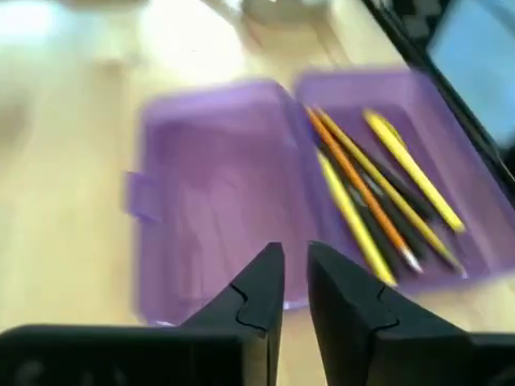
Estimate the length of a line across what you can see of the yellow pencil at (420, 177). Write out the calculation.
True size ≈ 13.9 cm
Opposite edges: (368, 111), (463, 230)
Apparent size = √((463 - 368)² + (230 - 111)²) = 152 px
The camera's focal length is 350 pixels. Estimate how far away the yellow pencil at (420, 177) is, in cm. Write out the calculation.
Depth = focal length × true size / apparent size = 350 × 13.9 / 152 = 32.0 cm
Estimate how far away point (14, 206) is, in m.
0.28
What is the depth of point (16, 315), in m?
0.23
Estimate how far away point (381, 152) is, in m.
0.32
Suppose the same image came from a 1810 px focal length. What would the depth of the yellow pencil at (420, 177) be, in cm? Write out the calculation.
Depth = focal length × true size / apparent size = 1810 × 13.9 / 152 = 165.5 cm
